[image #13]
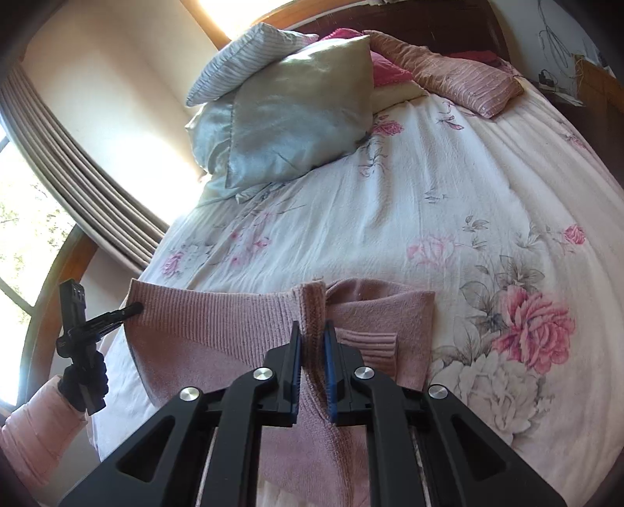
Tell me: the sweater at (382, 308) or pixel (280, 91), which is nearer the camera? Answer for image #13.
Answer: sweater at (382, 308)
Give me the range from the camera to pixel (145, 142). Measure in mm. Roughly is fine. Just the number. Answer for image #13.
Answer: 1203
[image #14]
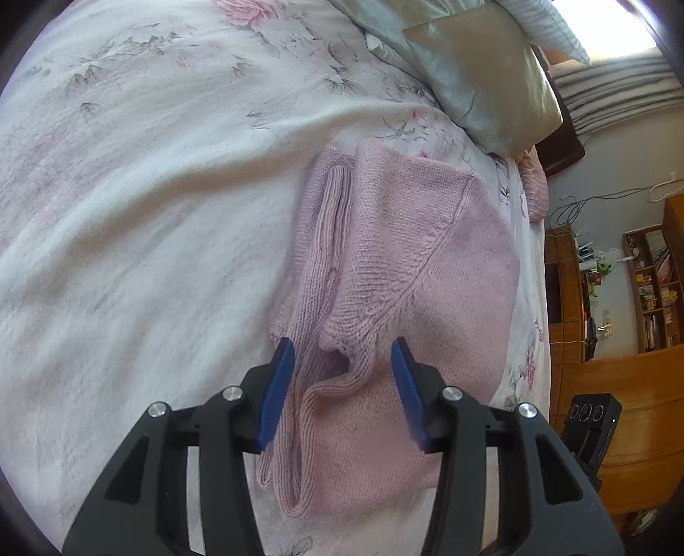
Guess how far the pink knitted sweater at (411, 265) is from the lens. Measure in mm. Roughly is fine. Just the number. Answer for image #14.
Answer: 163
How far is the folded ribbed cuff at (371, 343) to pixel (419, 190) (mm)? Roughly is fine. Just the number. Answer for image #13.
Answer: 298
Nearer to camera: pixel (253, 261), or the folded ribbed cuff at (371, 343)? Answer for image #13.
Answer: folded ribbed cuff at (371, 343)
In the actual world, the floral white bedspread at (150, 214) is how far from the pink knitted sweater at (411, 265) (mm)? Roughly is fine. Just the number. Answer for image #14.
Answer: 158
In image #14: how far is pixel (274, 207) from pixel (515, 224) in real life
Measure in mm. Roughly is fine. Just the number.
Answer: 672
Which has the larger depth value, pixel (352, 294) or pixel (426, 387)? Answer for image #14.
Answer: pixel (352, 294)
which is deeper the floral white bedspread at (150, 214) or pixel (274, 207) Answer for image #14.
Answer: pixel (274, 207)
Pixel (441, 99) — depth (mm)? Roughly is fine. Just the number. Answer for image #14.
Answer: 420
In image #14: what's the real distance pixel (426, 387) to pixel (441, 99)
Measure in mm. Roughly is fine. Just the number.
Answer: 562
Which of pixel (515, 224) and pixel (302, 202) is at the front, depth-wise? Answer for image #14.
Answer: pixel (302, 202)
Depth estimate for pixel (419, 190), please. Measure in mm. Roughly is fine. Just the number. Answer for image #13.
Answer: 396
